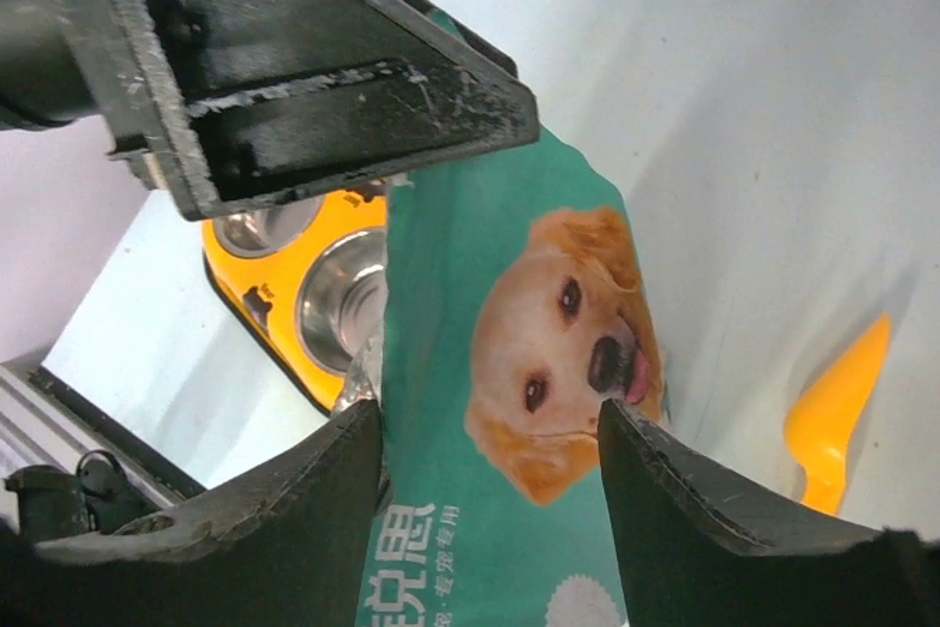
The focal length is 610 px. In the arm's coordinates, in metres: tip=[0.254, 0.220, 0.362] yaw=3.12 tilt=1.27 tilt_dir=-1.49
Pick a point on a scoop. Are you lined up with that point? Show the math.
Scoop: at (824, 413)
Spot straight below the gripper: (558, 464)
Offset right in the picture ≈ 0.134 m
Offset up in the picture ≈ 0.060 m
Picture right, in the arm's axes = (cos(yaw), sin(yaw)) = (cos(3.12), sin(3.12)) = (-1.000, 0.022)
Picture up, in the arm's axes = (-sin(yaw), cos(yaw)) = (-0.022, -1.000)
Move = offset right × picture right + offset up × picture up = 0.134 × (-1.000, 0.022) + 0.060 × (-0.022, -1.000) = (-0.135, -0.057) m
Target = tip + move = (0.254, 0.220) + (-0.135, -0.057) = (0.119, 0.163) m
Distance to move = √((-0.135)² + (-0.057)²) = 0.147 m
Lined up (within 0.02 m)? 0.147 ≥ 0.02, so no
